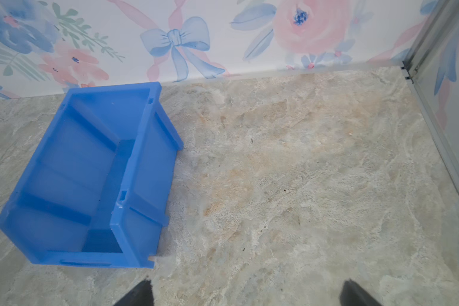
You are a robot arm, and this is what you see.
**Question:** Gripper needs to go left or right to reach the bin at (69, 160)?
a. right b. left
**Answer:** b.

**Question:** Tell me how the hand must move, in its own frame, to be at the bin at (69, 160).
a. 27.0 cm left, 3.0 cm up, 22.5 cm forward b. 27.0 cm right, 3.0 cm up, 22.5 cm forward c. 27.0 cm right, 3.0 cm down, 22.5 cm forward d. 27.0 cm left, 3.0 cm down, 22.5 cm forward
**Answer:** d.

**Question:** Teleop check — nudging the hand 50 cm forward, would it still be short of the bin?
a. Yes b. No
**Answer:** b.

